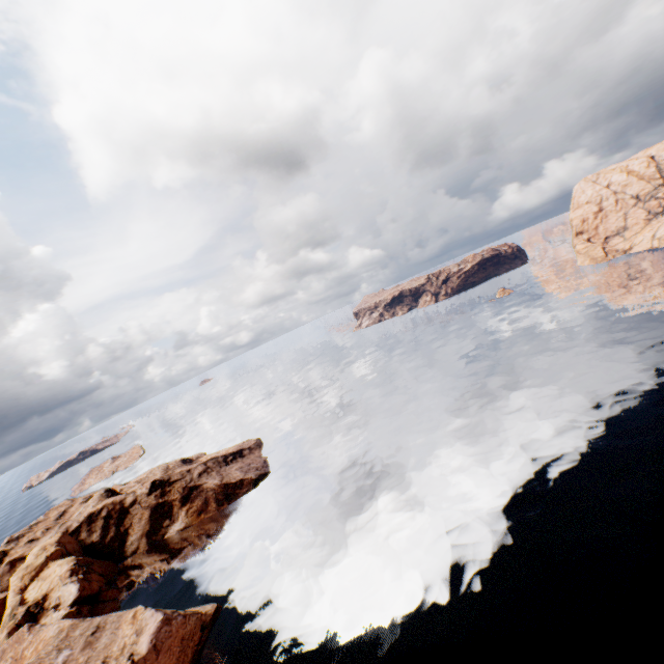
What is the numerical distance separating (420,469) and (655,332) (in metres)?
46.5

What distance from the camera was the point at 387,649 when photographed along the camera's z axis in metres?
27.5

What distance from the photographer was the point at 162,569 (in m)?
52.5

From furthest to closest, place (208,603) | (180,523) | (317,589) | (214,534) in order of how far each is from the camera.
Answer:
1. (180,523)
2. (214,534)
3. (208,603)
4. (317,589)

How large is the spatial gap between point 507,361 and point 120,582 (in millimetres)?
80604

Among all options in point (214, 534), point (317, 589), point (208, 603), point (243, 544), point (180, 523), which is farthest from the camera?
point (180, 523)

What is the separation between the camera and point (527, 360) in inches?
2603

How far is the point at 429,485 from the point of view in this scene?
44.2m

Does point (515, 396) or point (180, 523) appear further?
point (180, 523)

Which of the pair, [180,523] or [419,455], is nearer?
[419,455]

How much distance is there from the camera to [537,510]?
110 ft

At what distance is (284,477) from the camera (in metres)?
63.7

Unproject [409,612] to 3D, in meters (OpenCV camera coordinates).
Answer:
(6.89, 25.03, 29.61)

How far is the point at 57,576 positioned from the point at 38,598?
291 centimetres

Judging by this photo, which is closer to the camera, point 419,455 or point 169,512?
point 419,455

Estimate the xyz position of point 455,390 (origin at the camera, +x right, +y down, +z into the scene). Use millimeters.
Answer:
(25090, 11863, 67188)

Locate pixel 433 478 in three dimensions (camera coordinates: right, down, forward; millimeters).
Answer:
(13730, 19926, 45062)

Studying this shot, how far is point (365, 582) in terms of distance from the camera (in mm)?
34438

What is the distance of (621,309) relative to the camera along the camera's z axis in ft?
228

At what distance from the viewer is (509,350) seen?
245 ft

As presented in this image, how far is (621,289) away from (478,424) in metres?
59.3

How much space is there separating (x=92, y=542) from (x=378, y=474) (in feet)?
178

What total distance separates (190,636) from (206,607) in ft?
17.9
